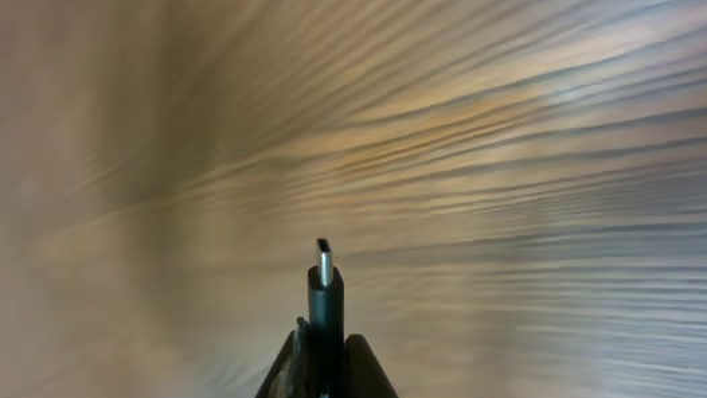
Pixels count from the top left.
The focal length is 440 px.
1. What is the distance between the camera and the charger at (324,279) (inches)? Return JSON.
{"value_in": 3.4}
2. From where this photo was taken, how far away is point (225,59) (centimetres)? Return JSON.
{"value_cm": 27.3}
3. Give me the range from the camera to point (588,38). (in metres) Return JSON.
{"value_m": 0.153}
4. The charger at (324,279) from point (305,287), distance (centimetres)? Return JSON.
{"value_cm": 21.3}
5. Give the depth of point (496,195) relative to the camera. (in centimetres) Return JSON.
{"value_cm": 19.0}
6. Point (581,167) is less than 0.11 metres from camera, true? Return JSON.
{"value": false}
